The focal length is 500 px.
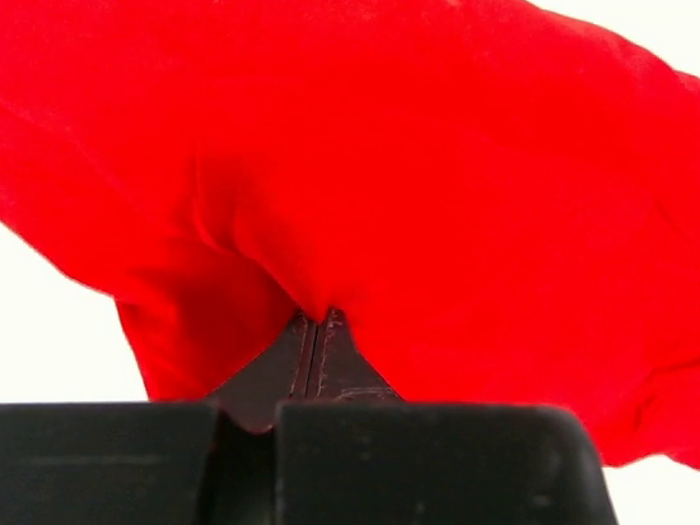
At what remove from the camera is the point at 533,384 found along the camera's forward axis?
0.19 metres

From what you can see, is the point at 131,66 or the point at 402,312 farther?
the point at 402,312

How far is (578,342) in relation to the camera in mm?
194

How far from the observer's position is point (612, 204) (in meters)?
0.18

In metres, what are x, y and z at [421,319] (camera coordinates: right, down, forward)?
(0.024, 0.019, 0.170)

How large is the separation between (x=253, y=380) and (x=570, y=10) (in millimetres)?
187

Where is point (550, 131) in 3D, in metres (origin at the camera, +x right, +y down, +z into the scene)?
(0.067, -0.044, 0.169)

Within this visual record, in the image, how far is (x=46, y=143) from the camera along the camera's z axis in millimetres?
146

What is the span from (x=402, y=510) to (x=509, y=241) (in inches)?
6.04

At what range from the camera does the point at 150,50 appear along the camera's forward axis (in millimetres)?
145

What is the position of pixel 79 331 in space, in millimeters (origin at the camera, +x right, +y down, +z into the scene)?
(-97, 25, 175)

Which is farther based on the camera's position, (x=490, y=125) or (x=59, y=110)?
(x=490, y=125)

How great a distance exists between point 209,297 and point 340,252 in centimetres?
4.4

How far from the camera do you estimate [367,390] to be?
0.09m

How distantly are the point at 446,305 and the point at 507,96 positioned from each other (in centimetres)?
7.2

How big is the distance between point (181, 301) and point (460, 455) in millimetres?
138

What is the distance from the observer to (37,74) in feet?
0.47

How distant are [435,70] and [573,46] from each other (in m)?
0.05

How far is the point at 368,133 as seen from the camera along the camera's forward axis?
6.22 inches

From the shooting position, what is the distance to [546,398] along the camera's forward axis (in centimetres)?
19.6
